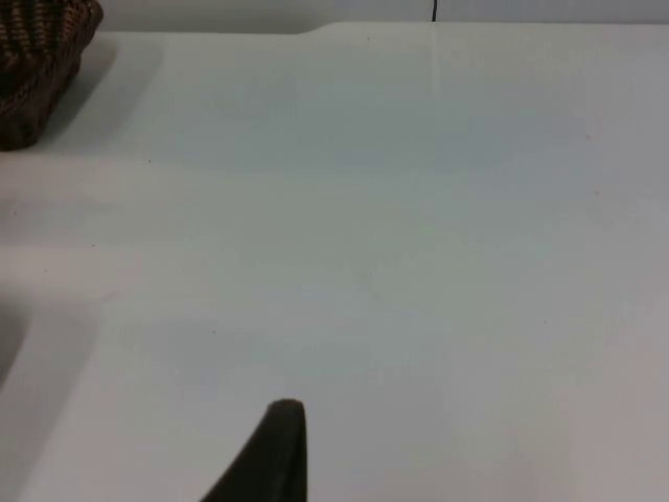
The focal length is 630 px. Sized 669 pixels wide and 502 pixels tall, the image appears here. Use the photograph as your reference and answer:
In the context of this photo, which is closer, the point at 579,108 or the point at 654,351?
the point at 654,351

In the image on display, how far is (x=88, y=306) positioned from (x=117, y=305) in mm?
21

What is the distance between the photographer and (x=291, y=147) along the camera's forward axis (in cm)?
59.2

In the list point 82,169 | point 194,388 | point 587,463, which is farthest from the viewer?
point 82,169

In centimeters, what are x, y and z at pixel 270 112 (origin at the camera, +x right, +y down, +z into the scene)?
(-6.2, -15.4, 62.7)

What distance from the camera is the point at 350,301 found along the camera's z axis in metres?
0.48

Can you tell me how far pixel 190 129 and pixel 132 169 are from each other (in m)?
0.07

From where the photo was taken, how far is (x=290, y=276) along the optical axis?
492 millimetres

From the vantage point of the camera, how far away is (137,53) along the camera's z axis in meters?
0.70

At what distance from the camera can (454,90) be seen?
64.6cm

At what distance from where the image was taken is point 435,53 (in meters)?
0.69

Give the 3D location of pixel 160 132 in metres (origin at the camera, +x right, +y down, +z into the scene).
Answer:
(-0.165, -0.131, 0.610)

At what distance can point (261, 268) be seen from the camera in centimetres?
49.8

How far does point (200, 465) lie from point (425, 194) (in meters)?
0.29

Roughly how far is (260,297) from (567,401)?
0.23 meters

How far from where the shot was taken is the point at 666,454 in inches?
15.50

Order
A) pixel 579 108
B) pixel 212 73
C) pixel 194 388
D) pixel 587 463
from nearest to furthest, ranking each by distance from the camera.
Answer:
1. pixel 587 463
2. pixel 194 388
3. pixel 579 108
4. pixel 212 73

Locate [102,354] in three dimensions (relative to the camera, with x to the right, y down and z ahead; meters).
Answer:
(-0.162, 0.060, 0.450)

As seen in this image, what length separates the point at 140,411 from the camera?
42.1 cm

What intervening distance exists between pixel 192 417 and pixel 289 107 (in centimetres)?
33.9

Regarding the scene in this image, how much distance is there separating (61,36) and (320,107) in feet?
0.91

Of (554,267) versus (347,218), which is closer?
(554,267)

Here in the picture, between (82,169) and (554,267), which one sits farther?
(82,169)
